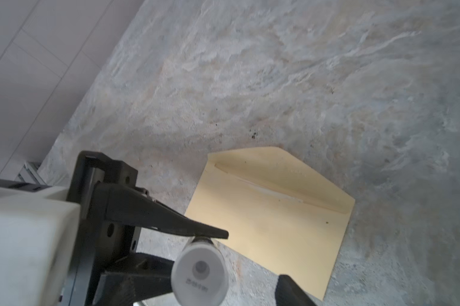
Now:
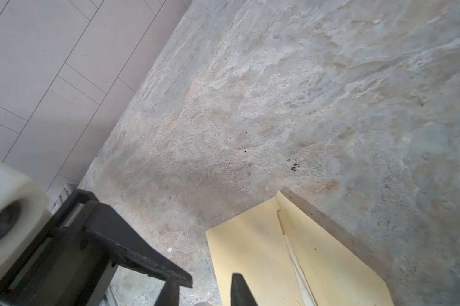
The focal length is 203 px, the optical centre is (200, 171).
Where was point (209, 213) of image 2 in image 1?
[188, 175]
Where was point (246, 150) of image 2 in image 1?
[217, 123]
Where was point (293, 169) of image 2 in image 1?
[253, 137]
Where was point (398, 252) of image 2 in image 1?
[315, 185]
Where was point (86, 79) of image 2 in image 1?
[45, 49]
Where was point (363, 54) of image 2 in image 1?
[300, 53]
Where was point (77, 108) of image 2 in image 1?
[36, 80]
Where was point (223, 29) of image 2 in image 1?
[192, 16]
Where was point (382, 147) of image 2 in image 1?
[309, 120]
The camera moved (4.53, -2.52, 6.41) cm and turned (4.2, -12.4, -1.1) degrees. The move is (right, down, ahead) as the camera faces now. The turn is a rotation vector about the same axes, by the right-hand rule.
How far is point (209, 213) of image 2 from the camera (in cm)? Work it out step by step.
In image 1: (188, 175)
Lens distortion: small
With the camera's turn undone = (188, 175) rotated by (-4.2, 12.4, 1.1) degrees = (232, 190)
Shift in x = 232 - 209 = 23 px
Pixels from centre = 232 - 200 = 32 px
Depth = (focal length × move right - pixels from centre × move ahead) / shift = (203 × 4.53 - 32 × 6.41) / 23 = (919.59 - 205.12) / 23 = 714.47 / 23 = 31.1 cm
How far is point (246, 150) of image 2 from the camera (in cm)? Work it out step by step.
In image 1: (217, 123)
Lens distortion: small
With the camera's turn undone = (217, 123) rotated by (-4.2, 12.4, 1.1) degrees = (263, 138)
Shift in x = 263 - 246 = 17 px
Pixels from centre = 263 - 200 = 63 px
Depth = (focal length × move right - pixels from centre × move ahead) / shift = (203 × 4.53 - 63 × 6.41) / 17 = (919.59 - 403.83) / 17 = 515.76 / 17 = 30.3 cm
